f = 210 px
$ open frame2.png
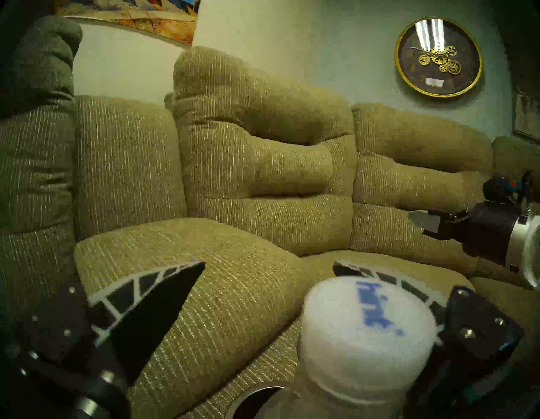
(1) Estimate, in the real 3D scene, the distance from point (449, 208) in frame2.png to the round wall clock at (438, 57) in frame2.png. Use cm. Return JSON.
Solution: {"answer_cm": 102.9}
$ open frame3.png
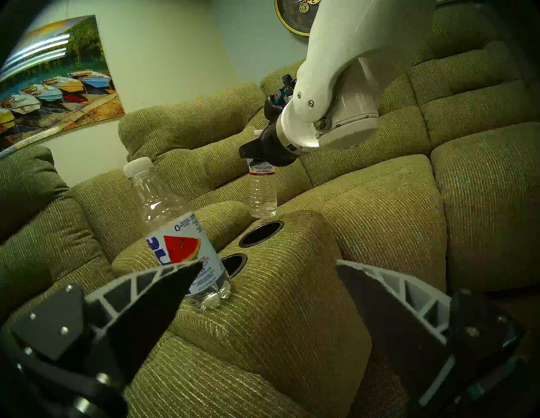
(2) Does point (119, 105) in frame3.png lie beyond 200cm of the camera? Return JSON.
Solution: {"answer": false}
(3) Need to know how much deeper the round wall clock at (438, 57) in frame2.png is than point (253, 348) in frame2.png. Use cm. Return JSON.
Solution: {"answer_cm": 76.2}
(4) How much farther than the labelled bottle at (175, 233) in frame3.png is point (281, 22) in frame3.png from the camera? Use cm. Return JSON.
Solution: {"answer_cm": 108.3}
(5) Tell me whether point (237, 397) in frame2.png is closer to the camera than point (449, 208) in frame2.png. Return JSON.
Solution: {"answer": true}
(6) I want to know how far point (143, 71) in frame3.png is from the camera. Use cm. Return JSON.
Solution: {"answer_cm": 113.4}
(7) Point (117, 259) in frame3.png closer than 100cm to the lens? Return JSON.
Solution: {"answer": true}
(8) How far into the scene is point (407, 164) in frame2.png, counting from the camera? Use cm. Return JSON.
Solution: {"answer_cm": 85.1}
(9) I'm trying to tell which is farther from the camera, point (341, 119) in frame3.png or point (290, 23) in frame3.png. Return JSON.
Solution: {"answer": "point (290, 23) in frame3.png"}
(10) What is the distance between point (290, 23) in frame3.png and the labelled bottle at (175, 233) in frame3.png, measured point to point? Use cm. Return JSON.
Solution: {"answer_cm": 176.1}
